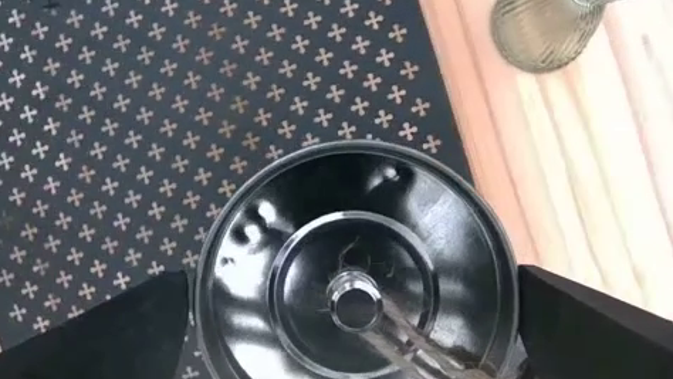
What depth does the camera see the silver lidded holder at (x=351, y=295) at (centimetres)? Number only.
10.4
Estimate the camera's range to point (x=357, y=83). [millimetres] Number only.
196
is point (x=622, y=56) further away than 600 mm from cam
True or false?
false
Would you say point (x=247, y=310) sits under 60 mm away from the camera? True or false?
false
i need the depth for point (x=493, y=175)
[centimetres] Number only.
33.4
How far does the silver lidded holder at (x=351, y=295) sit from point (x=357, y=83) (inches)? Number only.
4.5
